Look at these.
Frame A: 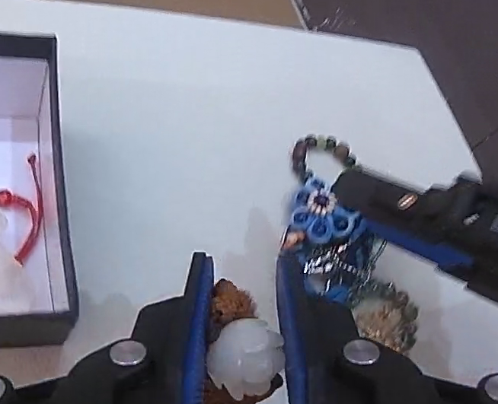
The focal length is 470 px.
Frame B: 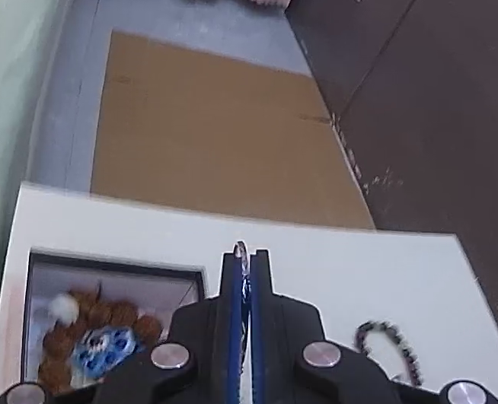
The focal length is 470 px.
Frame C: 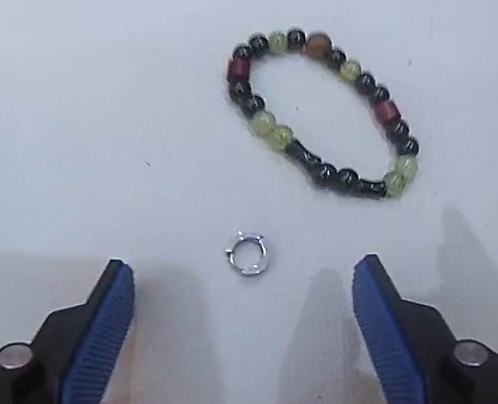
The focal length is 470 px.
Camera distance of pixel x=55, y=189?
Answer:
14.2cm
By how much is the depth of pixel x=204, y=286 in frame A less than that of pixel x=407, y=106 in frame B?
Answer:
101.1cm
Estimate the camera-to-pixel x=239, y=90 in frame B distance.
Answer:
135.2cm
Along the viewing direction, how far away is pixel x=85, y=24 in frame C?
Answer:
16.7cm
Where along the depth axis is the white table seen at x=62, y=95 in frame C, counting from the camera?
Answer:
15.4cm
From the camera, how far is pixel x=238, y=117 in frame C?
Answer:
15.9cm
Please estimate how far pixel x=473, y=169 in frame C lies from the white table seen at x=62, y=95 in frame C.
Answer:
15.2cm
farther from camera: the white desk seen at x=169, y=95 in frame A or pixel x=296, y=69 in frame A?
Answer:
Pixel x=296, y=69 in frame A
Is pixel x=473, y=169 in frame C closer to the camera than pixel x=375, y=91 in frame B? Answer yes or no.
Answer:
Yes
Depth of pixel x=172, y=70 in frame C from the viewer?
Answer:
16.3cm
